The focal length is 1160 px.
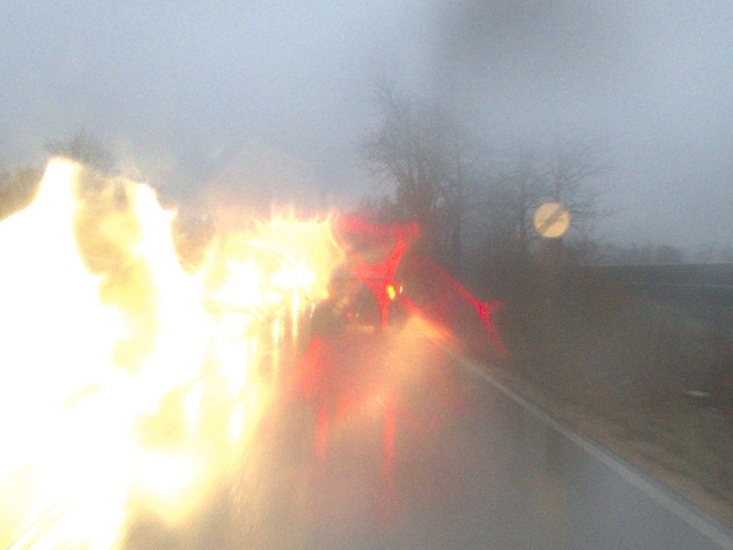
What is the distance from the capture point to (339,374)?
19224 mm

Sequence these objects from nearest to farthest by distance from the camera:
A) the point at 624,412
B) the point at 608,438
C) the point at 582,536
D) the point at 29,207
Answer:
the point at 608,438 < the point at 624,412 < the point at 582,536 < the point at 29,207

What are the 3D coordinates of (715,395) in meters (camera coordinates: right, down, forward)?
(5.64, 1.85, 18.80)

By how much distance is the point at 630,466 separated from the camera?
9.66 m

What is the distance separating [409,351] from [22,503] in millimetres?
12052

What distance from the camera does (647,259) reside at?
1898cm

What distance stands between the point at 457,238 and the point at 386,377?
8.13 feet

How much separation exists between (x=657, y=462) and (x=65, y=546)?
499cm

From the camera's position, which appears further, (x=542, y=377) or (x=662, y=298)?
(x=662, y=298)

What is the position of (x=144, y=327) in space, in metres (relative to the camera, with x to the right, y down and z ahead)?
(-3.23, 0.72, 16.89)

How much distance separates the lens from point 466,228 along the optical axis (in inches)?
758

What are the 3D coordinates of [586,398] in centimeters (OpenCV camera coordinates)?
(269, 144, 1421)

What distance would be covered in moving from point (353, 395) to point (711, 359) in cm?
601

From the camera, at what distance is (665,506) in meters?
7.79

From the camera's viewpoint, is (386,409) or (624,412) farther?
(386,409)

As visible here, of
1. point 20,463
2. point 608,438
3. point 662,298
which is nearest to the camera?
point 20,463

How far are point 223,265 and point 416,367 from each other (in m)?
22.8

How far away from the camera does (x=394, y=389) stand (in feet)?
62.6

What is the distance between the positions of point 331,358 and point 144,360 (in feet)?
11.8

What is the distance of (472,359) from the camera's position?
1931 cm

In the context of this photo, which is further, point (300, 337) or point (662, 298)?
point (662, 298)

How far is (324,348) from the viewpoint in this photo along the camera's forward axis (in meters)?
19.2

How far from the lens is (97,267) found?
1661 centimetres
